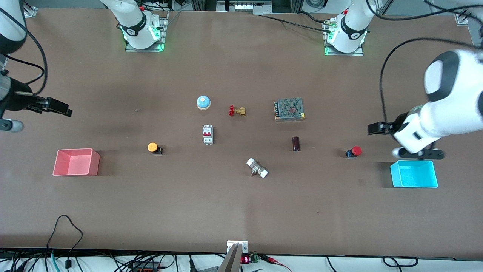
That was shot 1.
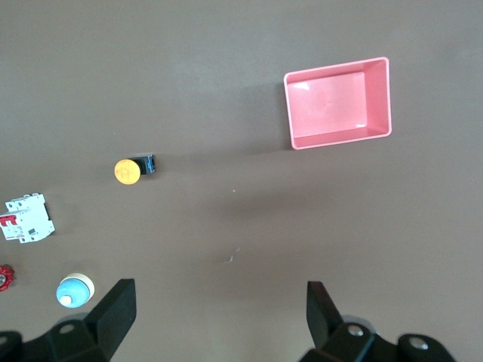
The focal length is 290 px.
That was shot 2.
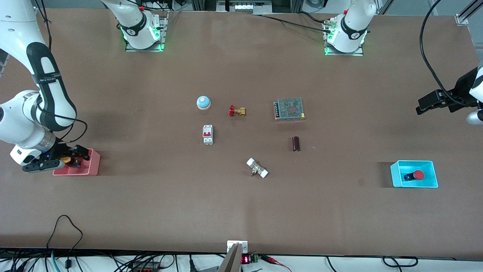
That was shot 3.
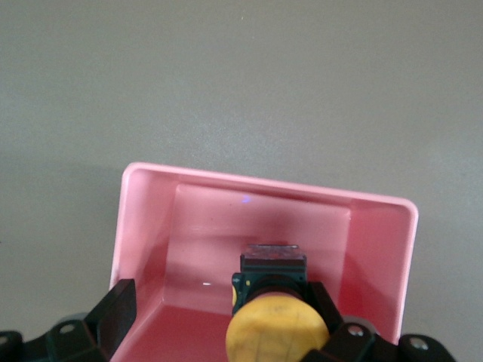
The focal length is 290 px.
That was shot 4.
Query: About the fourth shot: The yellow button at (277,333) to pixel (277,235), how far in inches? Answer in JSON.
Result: {"answer_in": 3.9}
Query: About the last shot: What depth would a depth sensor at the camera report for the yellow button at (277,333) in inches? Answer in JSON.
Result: {"answer_in": 4.4}
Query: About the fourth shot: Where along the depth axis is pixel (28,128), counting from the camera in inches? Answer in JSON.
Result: {"answer_in": 8.5}
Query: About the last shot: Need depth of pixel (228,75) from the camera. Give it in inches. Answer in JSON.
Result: {"answer_in": 8.3}
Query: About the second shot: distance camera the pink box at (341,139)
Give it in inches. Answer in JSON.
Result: {"answer_in": 17.3}
